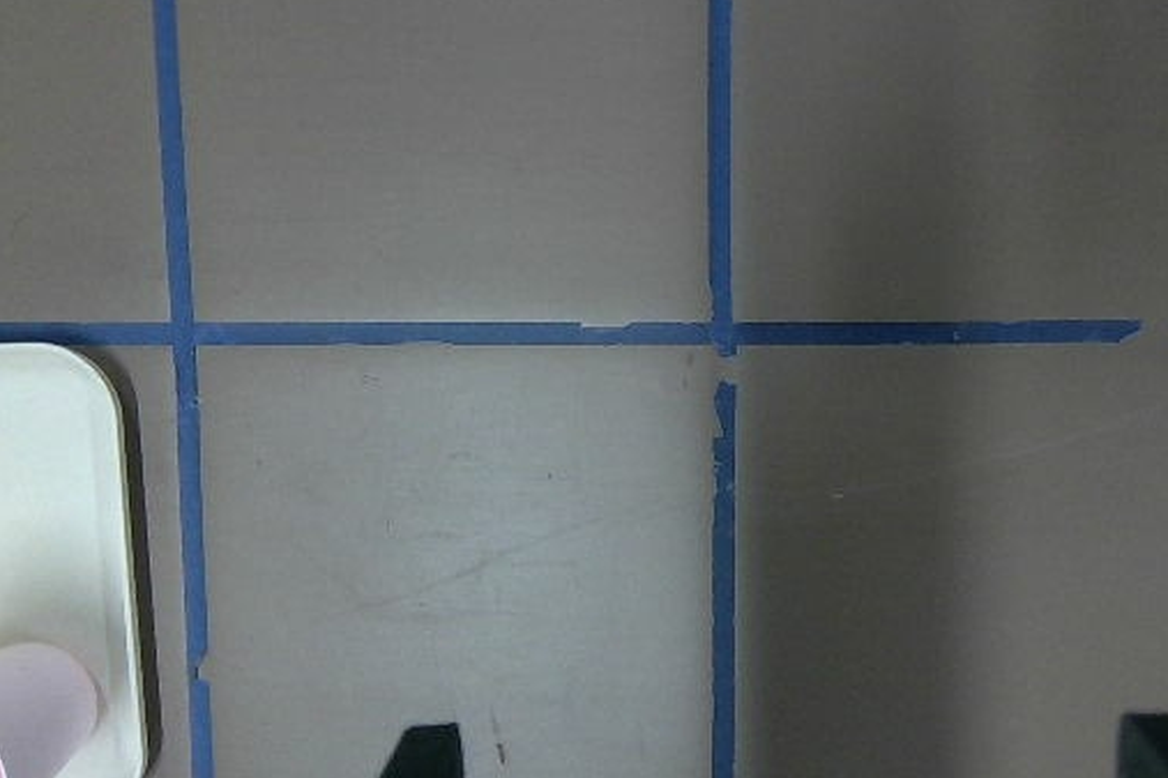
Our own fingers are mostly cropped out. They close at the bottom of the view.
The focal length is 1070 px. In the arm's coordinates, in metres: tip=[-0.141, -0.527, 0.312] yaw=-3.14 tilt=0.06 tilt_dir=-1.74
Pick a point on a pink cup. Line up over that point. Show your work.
Pink cup: pixel (28, 698)
Going straight down, the gripper lands at: (729, 447)
Offset right in the picture ≈ -0.293 m
Offset up in the picture ≈ -0.094 m
Picture right, in the arm's axes = (cos(yaw), sin(yaw)) = (cos(-3.14), sin(-3.14)) = (-1.000, -0.002)
Picture up, in the arm's axes = (-sin(yaw), cos(yaw)) = (0.002, -1.000)
Move = offset right × picture right + offset up × picture up = -0.293 × (-1.000, -0.002) + (-0.094) × (0.002, -1.000) = (0.293, 0.095) m
Target = tip + move = (-0.141, -0.527) + (0.293, 0.095) = (0.152, -0.432) m
Distance to move = √(0.293² + 0.095²) = 0.308 m
Lined up to begin with (within 0.02 m)? 0.308 ≥ 0.02, so no
